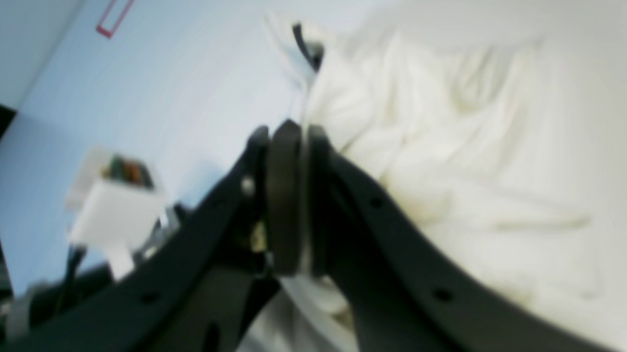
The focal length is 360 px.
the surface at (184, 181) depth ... 363 mm
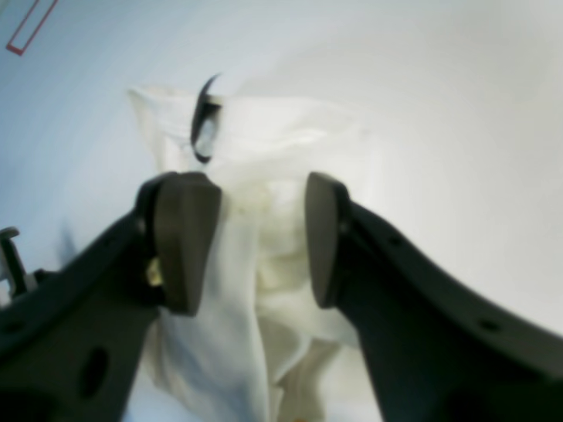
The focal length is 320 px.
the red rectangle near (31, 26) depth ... 546 mm
